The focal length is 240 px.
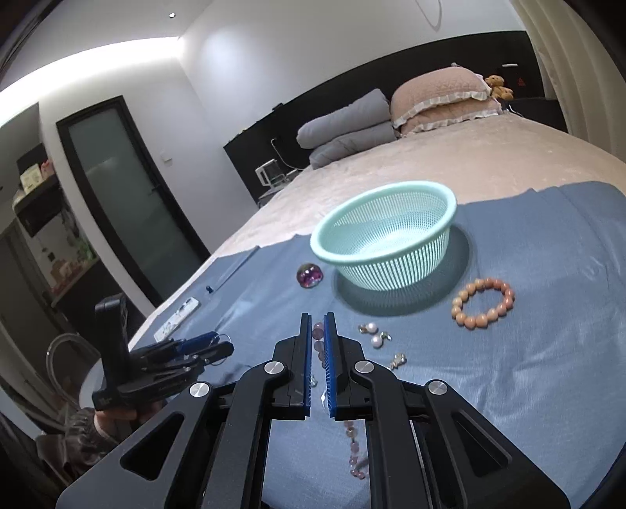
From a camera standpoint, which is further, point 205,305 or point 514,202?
point 205,305

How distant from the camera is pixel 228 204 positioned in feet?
7.26

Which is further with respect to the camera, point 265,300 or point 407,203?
point 265,300

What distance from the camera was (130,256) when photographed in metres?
1.41

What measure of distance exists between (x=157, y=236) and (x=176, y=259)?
250 mm

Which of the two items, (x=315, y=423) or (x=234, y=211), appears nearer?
(x=315, y=423)

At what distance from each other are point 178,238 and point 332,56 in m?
1.91

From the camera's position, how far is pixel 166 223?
5.554 ft

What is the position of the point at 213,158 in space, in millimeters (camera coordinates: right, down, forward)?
(-984, -1018, 2111)

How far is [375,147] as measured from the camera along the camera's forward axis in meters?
1.21

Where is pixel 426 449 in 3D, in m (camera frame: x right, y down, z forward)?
(0.033, 0.055, 0.048)

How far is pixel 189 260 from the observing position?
1.83m

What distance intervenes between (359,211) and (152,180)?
192.7 centimetres

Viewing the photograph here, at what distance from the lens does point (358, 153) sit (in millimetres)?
1328

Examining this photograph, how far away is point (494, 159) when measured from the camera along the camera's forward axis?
17.37 inches

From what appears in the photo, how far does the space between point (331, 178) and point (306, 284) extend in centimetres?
74.3

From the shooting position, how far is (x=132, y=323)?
134.1cm

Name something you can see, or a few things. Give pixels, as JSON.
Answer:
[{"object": "pink bead necklace", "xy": [318, 345]}]
